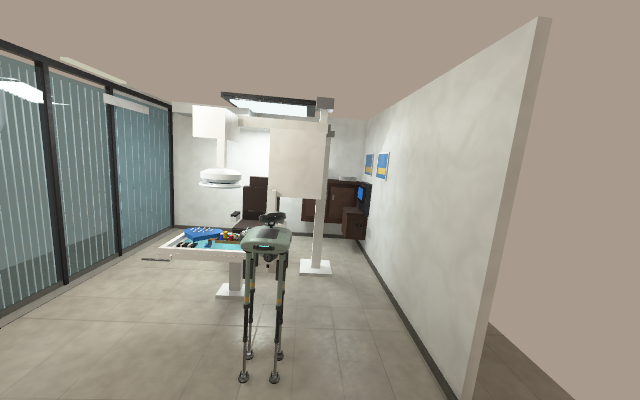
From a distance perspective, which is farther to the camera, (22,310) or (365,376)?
(22,310)

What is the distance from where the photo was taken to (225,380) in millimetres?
2175

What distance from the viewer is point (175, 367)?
7.427 feet

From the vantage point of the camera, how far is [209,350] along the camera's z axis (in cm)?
248.6

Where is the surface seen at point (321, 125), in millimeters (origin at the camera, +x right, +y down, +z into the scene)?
(23, -1158, 3826)

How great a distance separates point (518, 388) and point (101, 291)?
16.270 ft

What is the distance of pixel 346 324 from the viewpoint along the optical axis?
120.05 inches

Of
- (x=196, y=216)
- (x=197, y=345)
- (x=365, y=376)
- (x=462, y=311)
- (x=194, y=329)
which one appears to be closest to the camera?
(x=462, y=311)

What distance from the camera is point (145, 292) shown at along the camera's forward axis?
132.93 inches

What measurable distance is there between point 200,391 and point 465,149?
3090 millimetres

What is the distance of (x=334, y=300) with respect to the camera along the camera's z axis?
11.645ft

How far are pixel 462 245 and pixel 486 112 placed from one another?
1.119 m

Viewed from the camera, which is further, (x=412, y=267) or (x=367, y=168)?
(x=367, y=168)

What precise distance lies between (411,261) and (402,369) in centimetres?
117.9

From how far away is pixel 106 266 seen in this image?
3.971 m

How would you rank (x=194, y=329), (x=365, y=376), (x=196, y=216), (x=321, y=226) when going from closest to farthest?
1. (x=365, y=376)
2. (x=194, y=329)
3. (x=321, y=226)
4. (x=196, y=216)

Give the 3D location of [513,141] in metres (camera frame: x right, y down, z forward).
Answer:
(1.339, -0.405, 1.703)

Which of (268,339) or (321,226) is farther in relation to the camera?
(321,226)

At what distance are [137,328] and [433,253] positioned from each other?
3323mm

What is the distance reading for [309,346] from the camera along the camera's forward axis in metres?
2.645

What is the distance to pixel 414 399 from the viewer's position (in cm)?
213.9

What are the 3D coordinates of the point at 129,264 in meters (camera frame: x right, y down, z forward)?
(-3.191, 1.080, 4.122)

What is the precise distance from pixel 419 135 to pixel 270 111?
3281 millimetres
